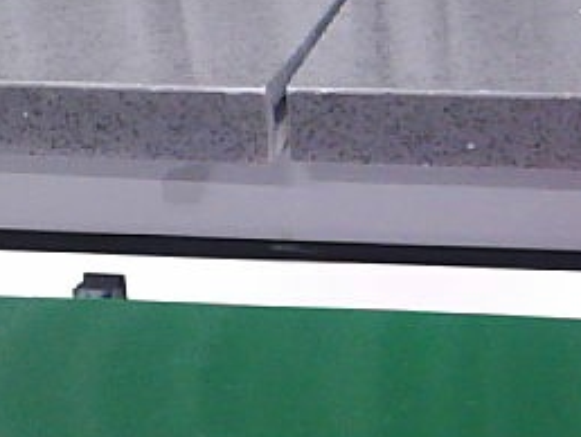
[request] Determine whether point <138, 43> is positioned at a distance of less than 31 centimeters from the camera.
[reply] no
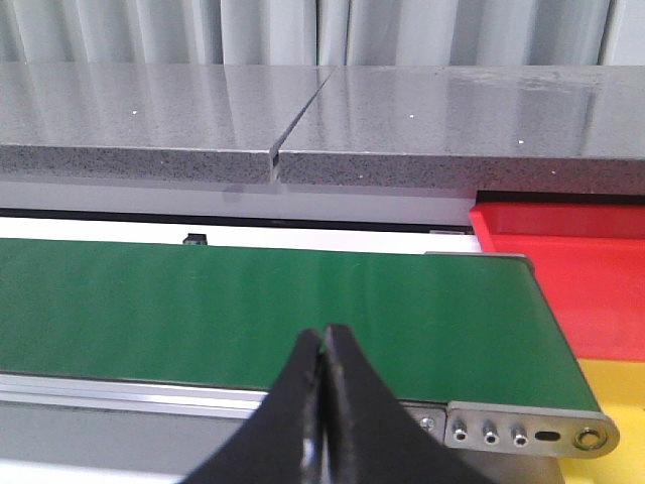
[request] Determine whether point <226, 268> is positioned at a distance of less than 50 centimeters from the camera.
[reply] yes
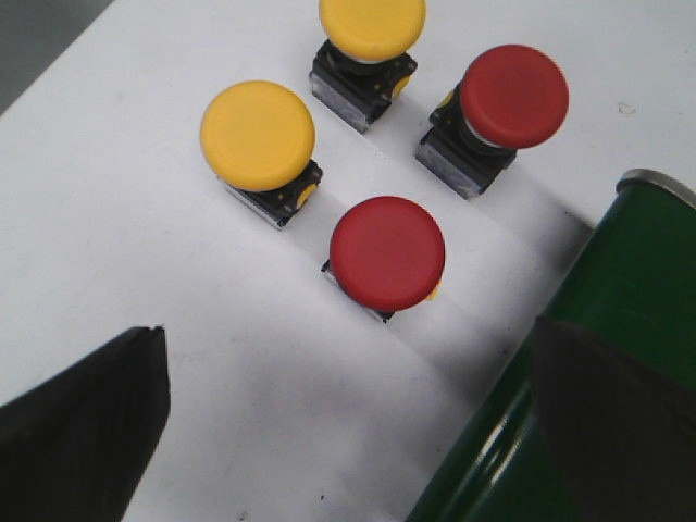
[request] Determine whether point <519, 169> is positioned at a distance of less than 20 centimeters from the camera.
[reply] no
